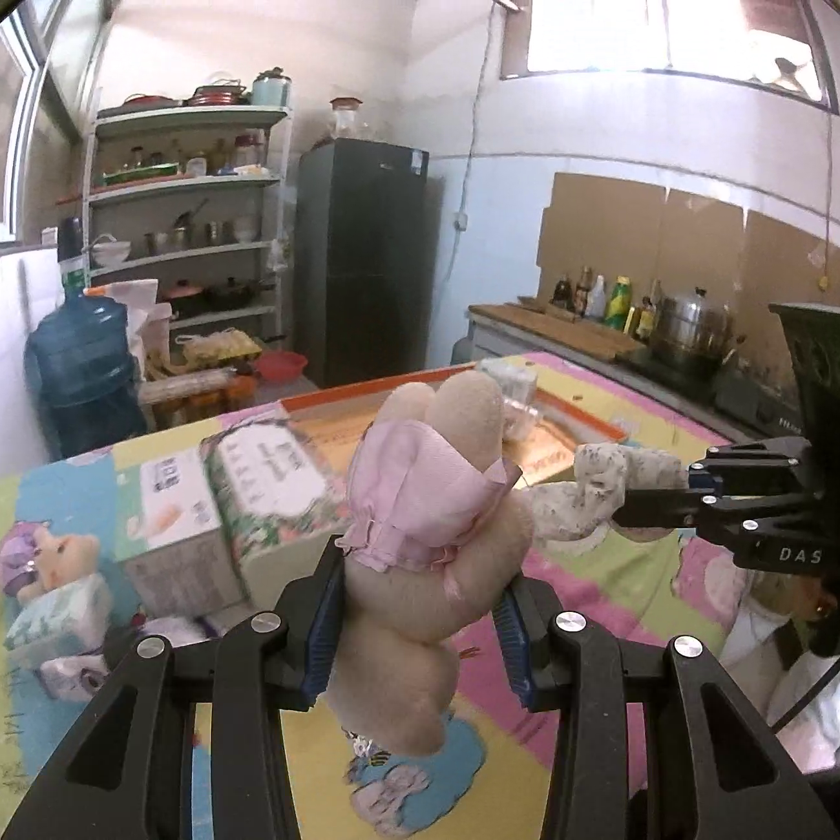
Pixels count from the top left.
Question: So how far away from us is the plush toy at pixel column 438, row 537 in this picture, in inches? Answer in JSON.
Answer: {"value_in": 3.6}

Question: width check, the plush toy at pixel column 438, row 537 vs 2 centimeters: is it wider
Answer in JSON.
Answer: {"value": true}

